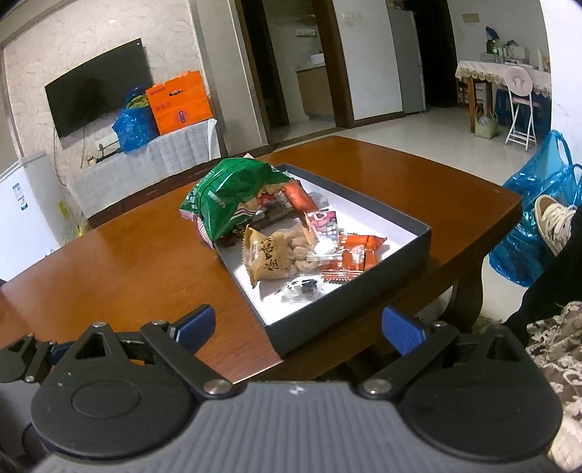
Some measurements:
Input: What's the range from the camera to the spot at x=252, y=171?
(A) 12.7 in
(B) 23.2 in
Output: A
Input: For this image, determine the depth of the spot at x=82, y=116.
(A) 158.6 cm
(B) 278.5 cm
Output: A
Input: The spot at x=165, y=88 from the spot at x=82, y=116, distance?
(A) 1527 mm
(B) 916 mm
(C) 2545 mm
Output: B
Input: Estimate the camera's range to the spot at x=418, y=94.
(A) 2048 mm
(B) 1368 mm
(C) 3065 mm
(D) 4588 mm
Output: C
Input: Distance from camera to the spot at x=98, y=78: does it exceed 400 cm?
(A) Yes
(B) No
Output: B
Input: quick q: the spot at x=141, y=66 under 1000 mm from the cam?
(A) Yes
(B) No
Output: B
